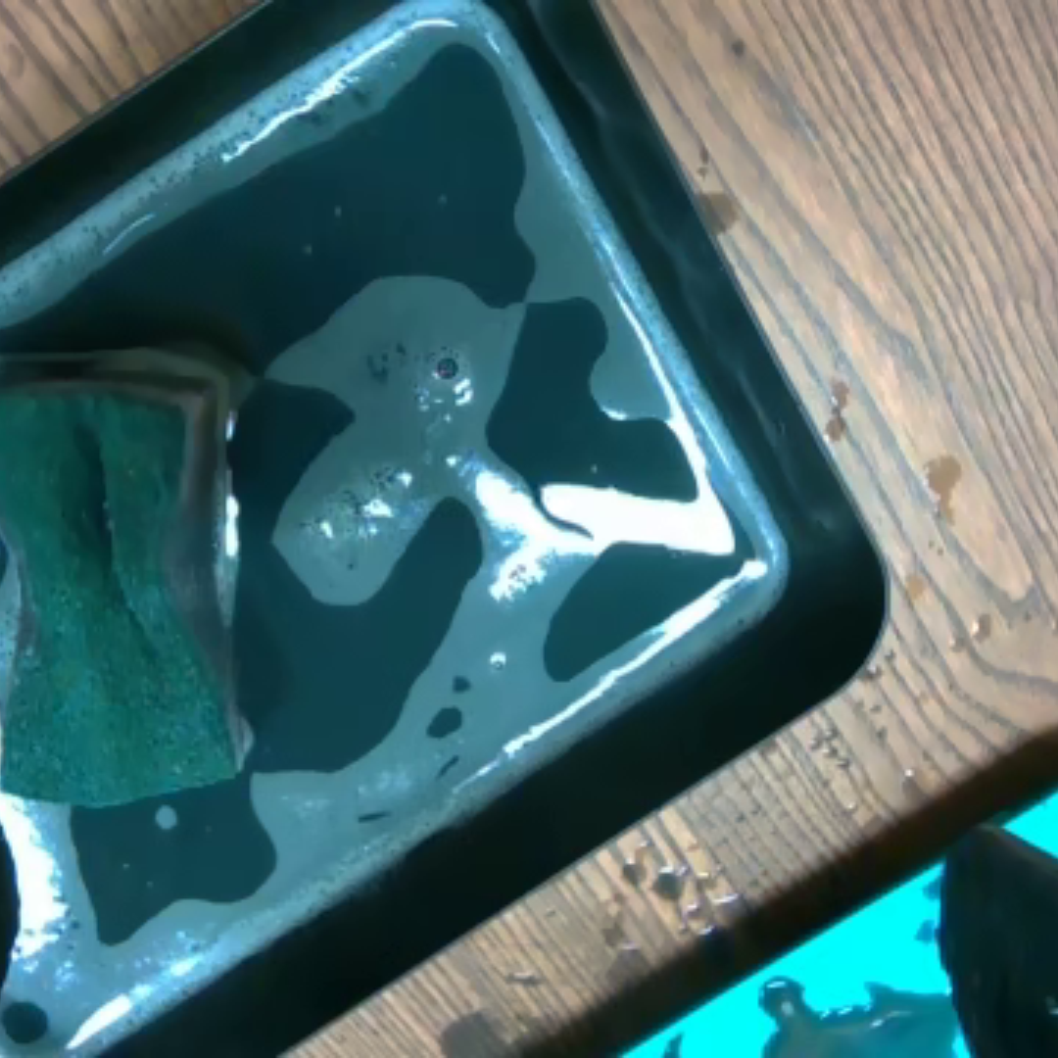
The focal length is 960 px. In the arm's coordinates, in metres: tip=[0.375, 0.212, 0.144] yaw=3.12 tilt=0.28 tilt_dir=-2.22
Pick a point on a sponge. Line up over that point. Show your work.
Sponge: pixel (95, 459)
Where the gripper would land: (376, 536)
Offset right in the image ≈ -0.059 m
Offset up in the image ≈ 0.025 m
Image right, in the arm's axes = (cos(yaw), sin(yaw)) = (cos(3.12), sin(3.12)) = (-1.000, 0.022)
Image up, in the arm's axes = (-sin(yaw), cos(yaw)) = (-0.022, -1.000)
Move = offset right × image right + offset up × image up = -0.059 × (-1.000, 0.022) + 0.025 × (-0.022, -1.000) = (0.058, -0.026) m
New position = tip + move = (0.375, 0.212) + (0.058, -0.026) = (0.433, 0.186) m
Distance to move = √(0.058² + (-0.026)²) = 0.064 m
Lined up before moving (within 0.02 m)? 0.064 ≥ 0.02, so no
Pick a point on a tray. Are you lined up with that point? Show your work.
Tray: pixel (556, 598)
Where the gripper would land: (376, 536)
Offset right in the image ≈ 0.045 m
Offset up in the image ≈ -0.018 m
Image right, in the arm's axes = (cos(yaw), sin(yaw)) = (cos(3.12), sin(3.12)) = (-1.000, 0.022)
Image up, in the arm's axes = (-sin(yaw), cos(yaw)) = (-0.022, -1.000)
Move = offset right × image right + offset up × image up = 0.045 × (-1.000, 0.022) + (-0.018) × (-0.022, -1.000) = (-0.045, 0.019) m
New position = tip + move = (0.375, 0.212) + (-0.045, 0.019) = (0.330, 0.231) m
Distance to move = √((-0.045)² + 0.019²) = 0.049 m
Lined up (within 0.02 m)? 0.049 ≥ 0.02, so no
